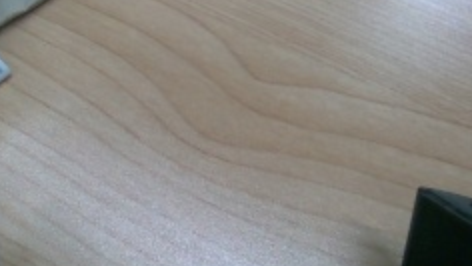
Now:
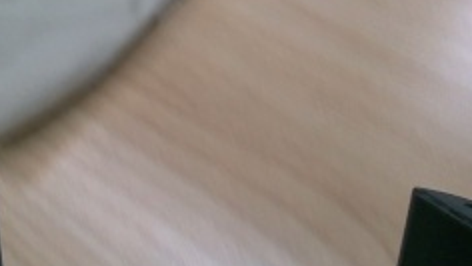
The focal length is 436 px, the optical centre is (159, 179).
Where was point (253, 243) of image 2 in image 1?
[90, 57]
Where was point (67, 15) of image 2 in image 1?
out of view
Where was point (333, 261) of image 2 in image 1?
[173, 64]
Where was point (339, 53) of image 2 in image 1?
out of view
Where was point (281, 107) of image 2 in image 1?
out of view
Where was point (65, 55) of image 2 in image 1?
out of view
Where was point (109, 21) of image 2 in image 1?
out of view
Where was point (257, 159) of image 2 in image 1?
out of view
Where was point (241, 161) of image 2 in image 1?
out of view
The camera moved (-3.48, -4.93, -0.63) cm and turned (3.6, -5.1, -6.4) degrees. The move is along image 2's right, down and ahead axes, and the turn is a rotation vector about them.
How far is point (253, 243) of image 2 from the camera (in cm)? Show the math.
Match in image 1: (90, 57)
Lens distortion: small
Without the rotation = (90, 57) rotated by (-3.6, 5.1, 6.4) degrees = (142, 82)
Disparity in y = 82 - 243 = -161 px
Pixels from centre = 82 - 179 = -97 px
Depth = (focal length · move down - pixels from centre · move ahead) / disparity = (436 · (-4.93) - (-97) · (-0.63)) / (-161) = (-2149.48 - 61.11) / (-161) = -2210.59 / (-161) = 13.7 cm
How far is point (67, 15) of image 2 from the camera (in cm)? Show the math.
Match in image 1: out of view, so can't triangulate
Estimated depth ≈ 19.5 cm
